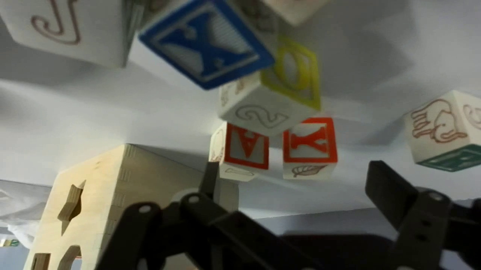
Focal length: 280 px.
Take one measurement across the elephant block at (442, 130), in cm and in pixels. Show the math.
True span ≈ 4.1 cm
Endpoints: (442, 95), (442, 170)
Span in the image = 170 - 95 = 75 px
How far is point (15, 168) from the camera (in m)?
0.29
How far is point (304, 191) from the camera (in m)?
0.32
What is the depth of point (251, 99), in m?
0.10
